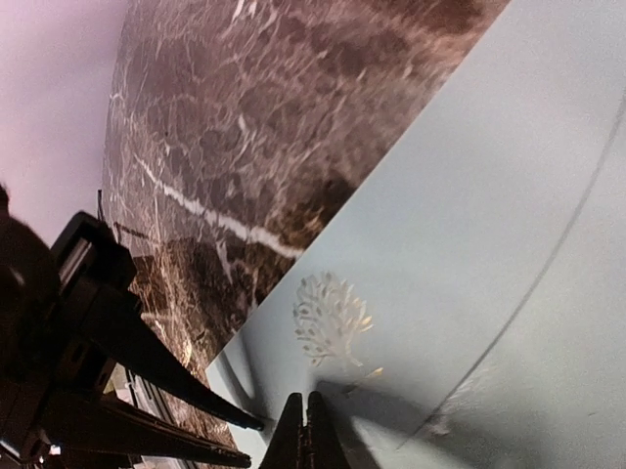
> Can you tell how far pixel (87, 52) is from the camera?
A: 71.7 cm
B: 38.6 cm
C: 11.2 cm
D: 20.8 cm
B: 38.6 cm
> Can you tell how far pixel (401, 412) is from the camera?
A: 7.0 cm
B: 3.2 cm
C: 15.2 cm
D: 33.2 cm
A: 7.0 cm
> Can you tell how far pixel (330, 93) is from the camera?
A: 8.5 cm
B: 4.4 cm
A: 8.5 cm
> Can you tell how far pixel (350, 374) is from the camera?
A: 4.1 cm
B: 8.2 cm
B: 8.2 cm
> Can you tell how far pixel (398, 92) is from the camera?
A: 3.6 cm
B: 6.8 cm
B: 6.8 cm
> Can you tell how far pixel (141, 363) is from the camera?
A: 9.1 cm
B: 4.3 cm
A: 9.1 cm
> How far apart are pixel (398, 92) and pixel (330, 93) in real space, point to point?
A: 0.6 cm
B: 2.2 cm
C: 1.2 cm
B: 2.2 cm
